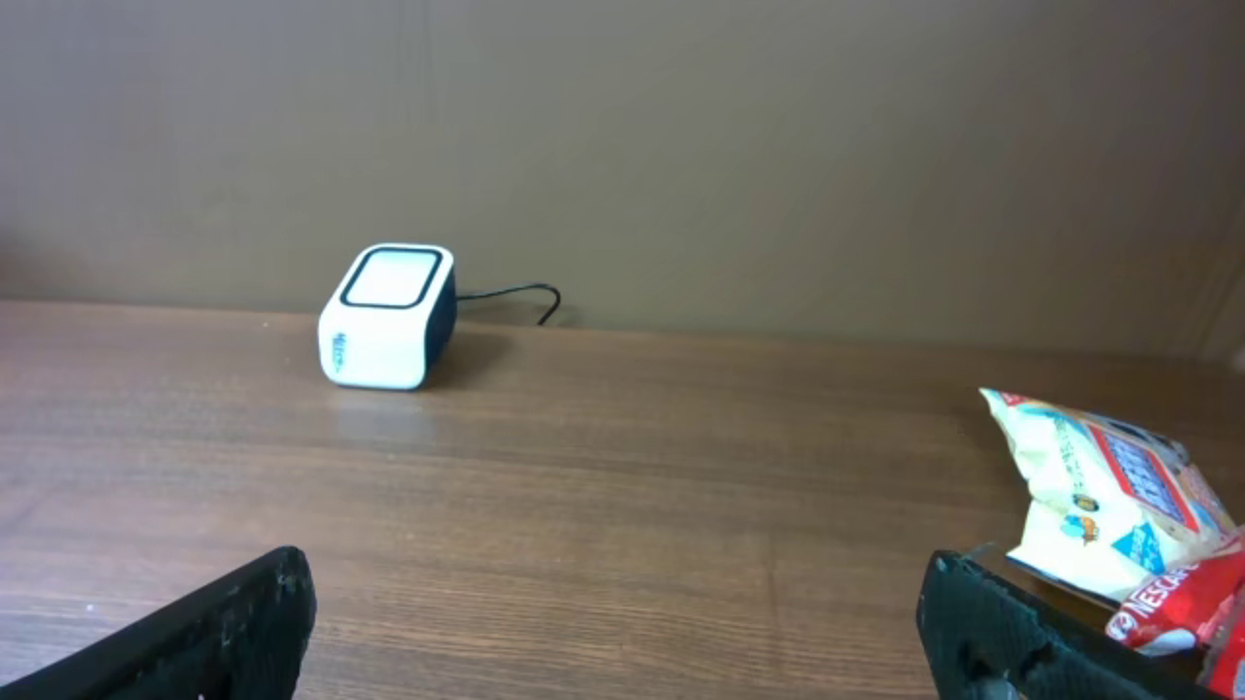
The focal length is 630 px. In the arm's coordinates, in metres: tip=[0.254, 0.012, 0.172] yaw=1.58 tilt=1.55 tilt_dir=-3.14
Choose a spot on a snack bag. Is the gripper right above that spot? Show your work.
Snack bag: pixel (1125, 522)
Going straight down, the gripper lands: below the image
Offset right in the image: about 0.272 m
Offset up in the image: about 0.189 m
Image right, in the arm's axes = (cos(yaw), sin(yaw)) = (cos(1.58), sin(1.58)) = (-0.009, 1.000)
Image up, in the arm's axes = (-sin(yaw), cos(yaw)) = (-1.000, -0.009)
Move = offset right * image right + offset up * image up = 0.272 * (-0.009, 1.000) + 0.189 * (-1.000, -0.009) = (-0.191, 0.270) m
Target = tip + move = (0.254, 0.012) + (-0.191, 0.270) = (0.063, 0.282) m
Length of the move = sqrt((-0.191)^2 + 0.270^2) = 0.331 m
Lined up (within 0.02 m)? 0.331 >= 0.02, so no
